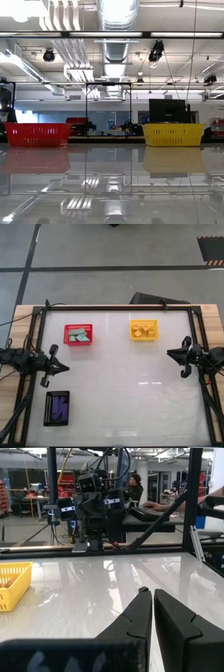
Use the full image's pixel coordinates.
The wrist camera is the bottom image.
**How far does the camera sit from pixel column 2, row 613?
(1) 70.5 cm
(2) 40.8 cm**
2

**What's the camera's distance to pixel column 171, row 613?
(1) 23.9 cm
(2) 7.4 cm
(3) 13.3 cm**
2

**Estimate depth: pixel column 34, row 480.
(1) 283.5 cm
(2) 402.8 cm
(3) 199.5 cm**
2

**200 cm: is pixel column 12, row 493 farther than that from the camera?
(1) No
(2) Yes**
2

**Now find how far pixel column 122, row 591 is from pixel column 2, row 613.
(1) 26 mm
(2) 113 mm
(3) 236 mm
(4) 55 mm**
3

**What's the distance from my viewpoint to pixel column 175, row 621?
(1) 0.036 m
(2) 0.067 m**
2

